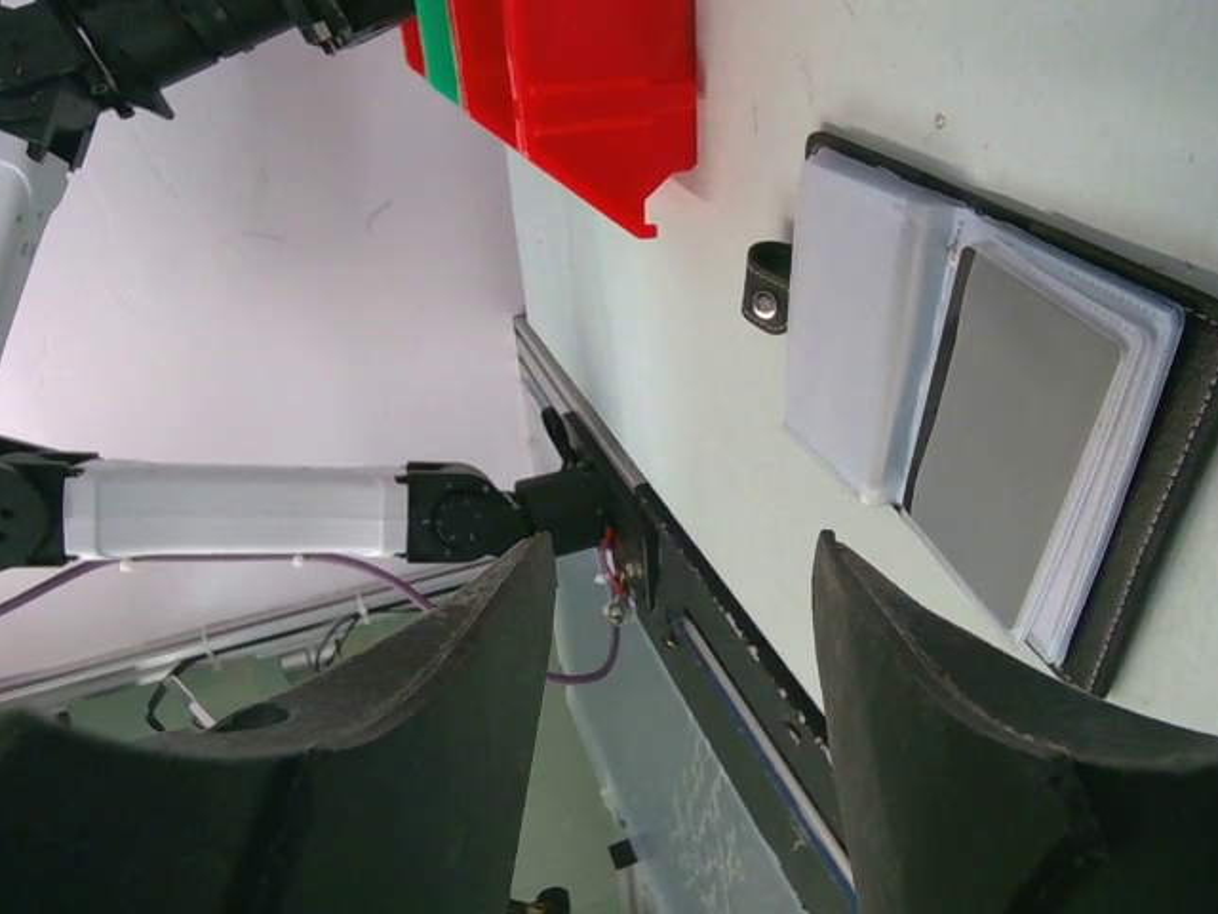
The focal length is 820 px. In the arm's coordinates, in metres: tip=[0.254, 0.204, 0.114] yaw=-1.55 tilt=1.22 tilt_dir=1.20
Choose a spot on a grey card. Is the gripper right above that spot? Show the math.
Grey card: at (1019, 421)
Where the gripper would land: (1076, 455)
Error right in the picture ~ -0.018 m
Error up in the picture ~ 0.000 m
Picture right, in the arm's axes = (cos(yaw), sin(yaw)) = (cos(-1.55), sin(-1.55)) = (0.021, -1.000)
Picture up, in the arm's axes = (-sin(yaw), cos(yaw)) = (1.000, 0.021)
Move = error right * picture right + error up * picture up = -0.018 * (0.021, -1.000) + 0.000 * (1.000, 0.021) = (0.000, 0.018) m
Goal = tip + move = (0.254, 0.204) + (0.000, 0.018) = (0.254, 0.222) m
Distance to move = sqrt(0.000**2 + 0.018**2) = 0.018 m
Lined up (within 0.02 m)? 0.018 < 0.02, so yes
